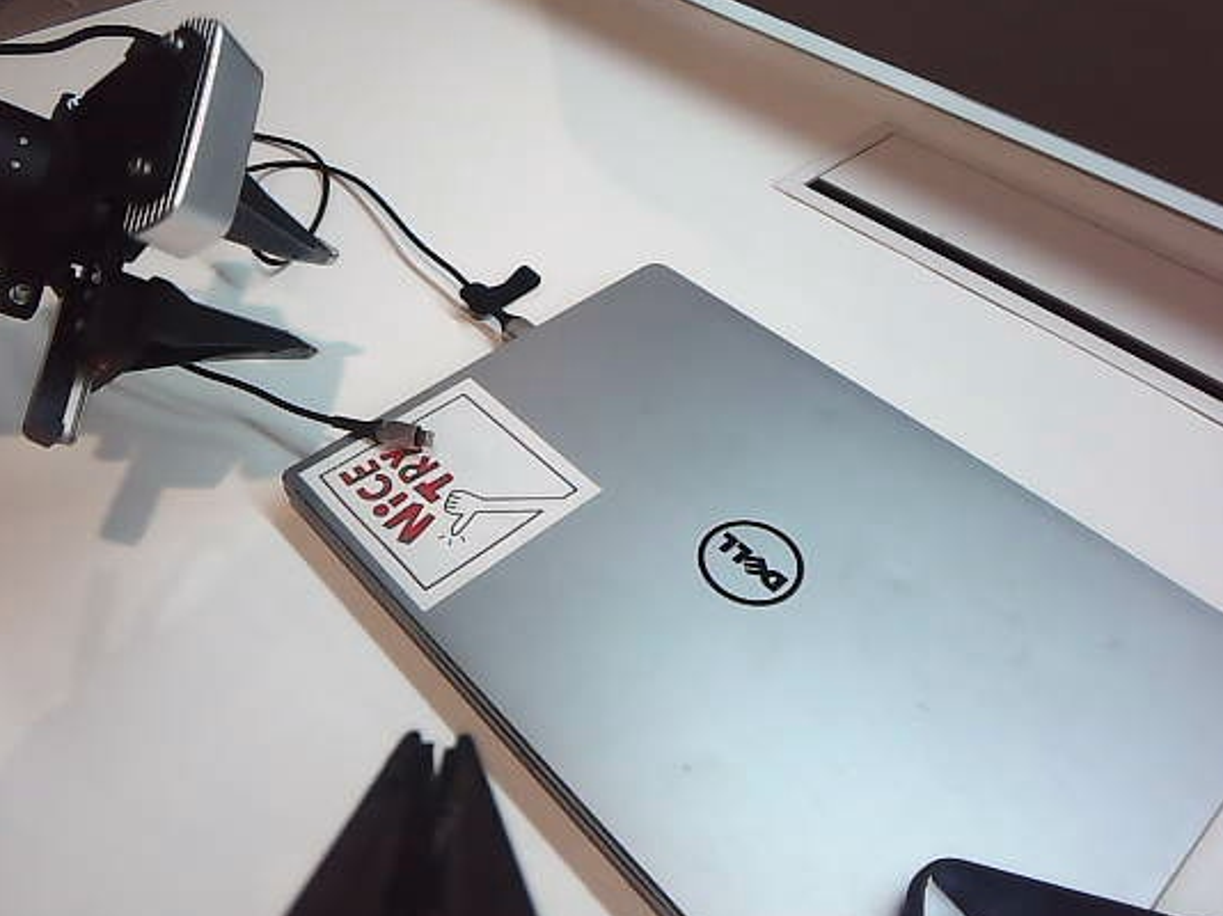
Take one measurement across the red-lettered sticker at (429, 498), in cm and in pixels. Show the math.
Physical size ≈ 8.9 cm
Edge pixels: (362, 544), (531, 429)
Apparent size = √((531 - 362)² + (544 - 429)²) = 204 px
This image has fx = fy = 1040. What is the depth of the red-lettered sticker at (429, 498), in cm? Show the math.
Distance = focal length · physical size / apparent size = 1040 · 8.9 / 204 = 45.4 cm
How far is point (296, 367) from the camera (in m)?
0.512
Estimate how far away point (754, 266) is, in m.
0.574
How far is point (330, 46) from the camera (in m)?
0.770
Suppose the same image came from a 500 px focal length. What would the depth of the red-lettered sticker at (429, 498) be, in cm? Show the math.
Distance = focal length · physical size / apparent size = 500 · 8.9 / 204 = 21.8 cm
